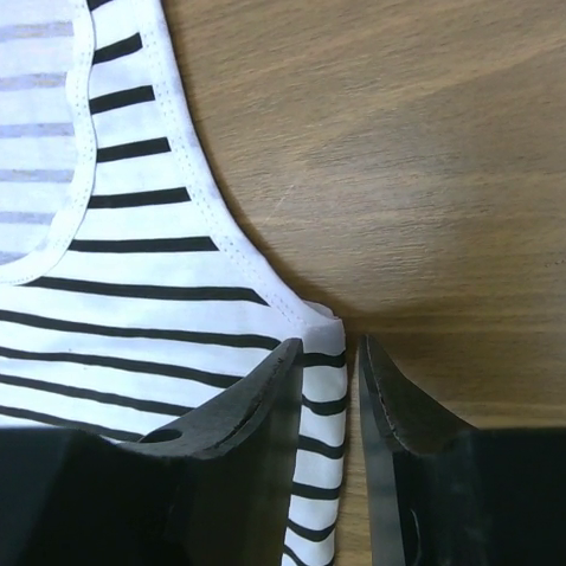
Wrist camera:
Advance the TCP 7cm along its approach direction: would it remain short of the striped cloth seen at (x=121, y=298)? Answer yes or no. No.
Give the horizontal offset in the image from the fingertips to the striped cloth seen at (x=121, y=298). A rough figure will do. 3in to the left.
